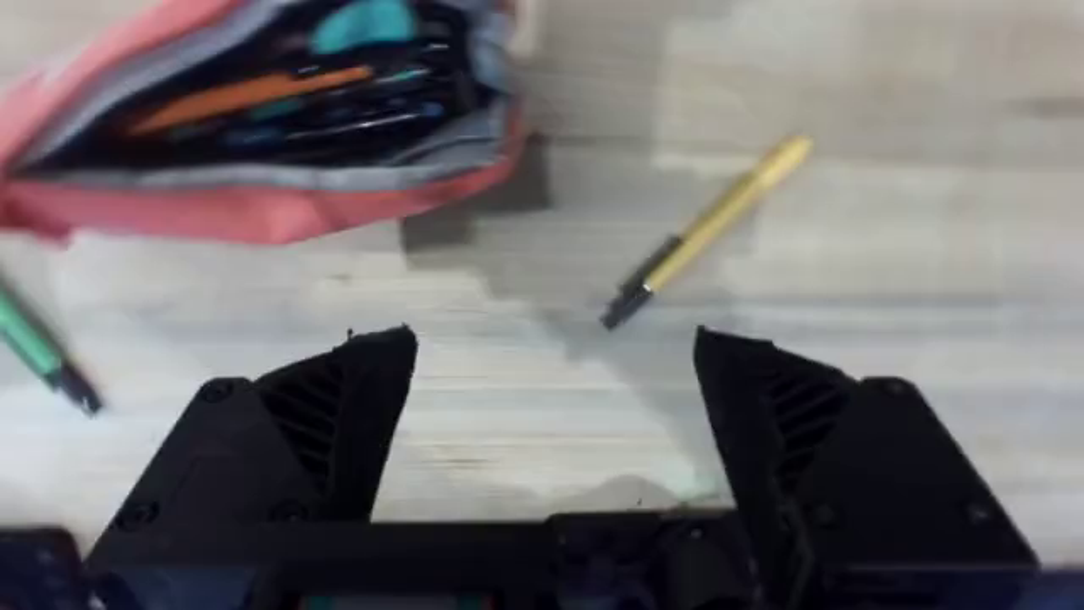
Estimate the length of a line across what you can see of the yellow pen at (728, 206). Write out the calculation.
Physical span ~ 14.5 cm
Edges: (601, 319), (807, 138)
Apparent span = sqrt((807 - 601)**2 + (319 - 138)**2) = 274 px
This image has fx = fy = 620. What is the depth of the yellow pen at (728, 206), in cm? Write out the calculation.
Depth = focal length * physical span / apparent span = 620 * 14.5 / 274 = 32.8 cm
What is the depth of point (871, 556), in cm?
10.0
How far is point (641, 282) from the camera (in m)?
0.350
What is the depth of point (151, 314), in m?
0.333
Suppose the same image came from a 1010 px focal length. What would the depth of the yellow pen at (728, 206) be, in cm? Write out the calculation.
Depth = focal length * physical span / apparent span = 1010 * 14.5 / 274 = 53.4 cm
